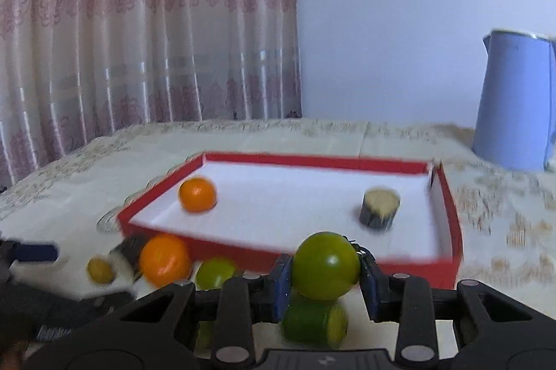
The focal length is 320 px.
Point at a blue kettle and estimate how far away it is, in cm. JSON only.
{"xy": [519, 127], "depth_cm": 42.9}
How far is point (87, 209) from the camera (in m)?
0.338
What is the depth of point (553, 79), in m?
0.384
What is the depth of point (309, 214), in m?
0.332
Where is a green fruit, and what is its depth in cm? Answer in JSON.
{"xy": [327, 264], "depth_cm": 12.8}
